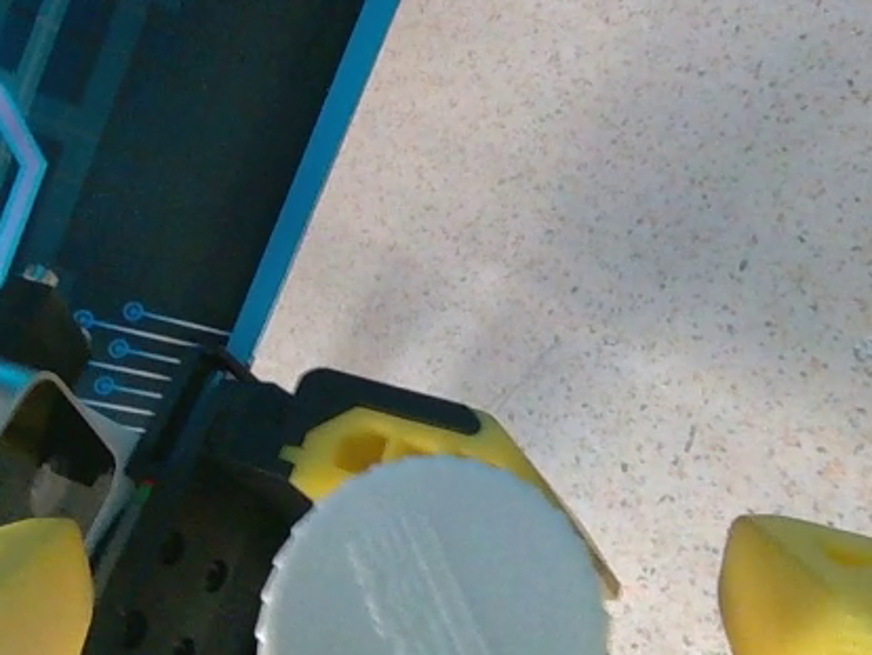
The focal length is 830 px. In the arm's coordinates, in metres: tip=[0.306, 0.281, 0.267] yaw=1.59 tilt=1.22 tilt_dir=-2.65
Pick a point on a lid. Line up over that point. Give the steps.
Lid: pixel (437, 618)
Going straight down, the gripper lands at: (433, 563)
Error right in the picture ≈ 0.000 m
Error up in the picture ≈ -0.005 m
Picture right, in the arm's axes = (cos(yaw), sin(yaw)) = (cos(1.59), sin(1.59)) = (-0.019, 1.000)
Picture up, in the arm's axes = (-sin(yaw), cos(yaw)) = (-1.000, -0.019)
Move = error right * picture right + error up * picture up = 0.000 * (-0.019, 1.000) + (-0.005) * (-1.000, -0.019) = (0.005, 0.000) m
New position = tip + move = (0.306, 0.281) + (0.005, 0.000) = (0.311, 0.281) m
Length of the move = sqrt(0.005^2 + 0.000^2) = 0.005 m
Lined up to begin with (within 0.02 m)? 0.005 < 0.02, so yes
